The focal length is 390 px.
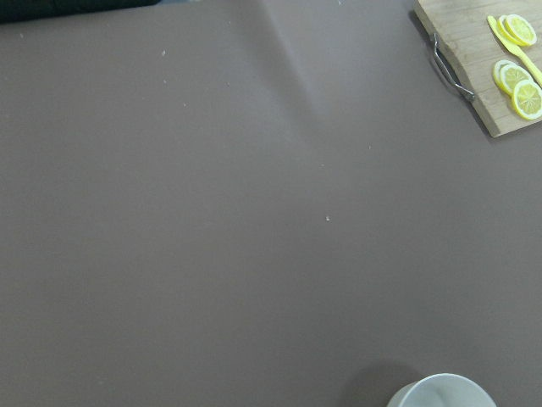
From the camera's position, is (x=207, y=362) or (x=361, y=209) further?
(x=361, y=209)

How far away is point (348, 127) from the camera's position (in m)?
0.496

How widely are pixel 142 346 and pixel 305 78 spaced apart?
0.364 meters

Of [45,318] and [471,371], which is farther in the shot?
[471,371]

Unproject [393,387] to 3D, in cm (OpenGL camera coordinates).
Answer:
(12.4, -18.4, -40.1)

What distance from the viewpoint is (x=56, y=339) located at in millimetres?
349

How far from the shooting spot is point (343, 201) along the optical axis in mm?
460

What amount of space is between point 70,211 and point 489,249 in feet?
1.568

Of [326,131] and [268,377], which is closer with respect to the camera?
[268,377]

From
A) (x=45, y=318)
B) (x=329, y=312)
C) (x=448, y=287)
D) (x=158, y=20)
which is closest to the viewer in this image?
(x=45, y=318)

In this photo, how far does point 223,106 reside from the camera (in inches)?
18.35

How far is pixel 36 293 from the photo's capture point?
0.357 metres

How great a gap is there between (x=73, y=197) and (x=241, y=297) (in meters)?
0.195

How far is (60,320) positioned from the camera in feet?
1.163

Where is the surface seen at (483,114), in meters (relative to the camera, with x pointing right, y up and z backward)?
(0.289, 0.125, -0.536)

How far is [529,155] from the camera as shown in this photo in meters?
0.548

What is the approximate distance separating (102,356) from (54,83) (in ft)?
0.956

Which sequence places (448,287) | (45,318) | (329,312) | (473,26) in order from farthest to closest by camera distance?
1. (473,26)
2. (448,287)
3. (329,312)
4. (45,318)

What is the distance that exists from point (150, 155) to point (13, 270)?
0.169m

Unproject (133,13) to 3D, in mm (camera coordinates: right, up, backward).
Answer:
(-169, 236, -481)

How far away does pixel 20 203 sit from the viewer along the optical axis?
0.380 m

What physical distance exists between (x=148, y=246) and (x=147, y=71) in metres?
0.208

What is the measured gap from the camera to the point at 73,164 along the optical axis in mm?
403
